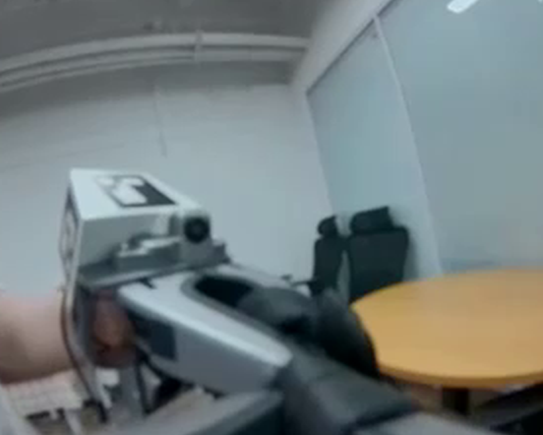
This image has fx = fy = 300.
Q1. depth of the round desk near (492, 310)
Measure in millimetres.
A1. 712 millimetres.

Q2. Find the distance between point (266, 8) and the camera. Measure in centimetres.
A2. I'd estimate 280.1 centimetres.

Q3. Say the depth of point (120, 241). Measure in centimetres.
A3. Point (120, 241) sits about 16.6 centimetres away.

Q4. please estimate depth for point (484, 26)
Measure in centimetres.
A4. That's 107.1 centimetres.

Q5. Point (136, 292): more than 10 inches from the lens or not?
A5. No.

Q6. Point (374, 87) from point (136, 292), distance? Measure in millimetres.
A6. I get 2097 millimetres.

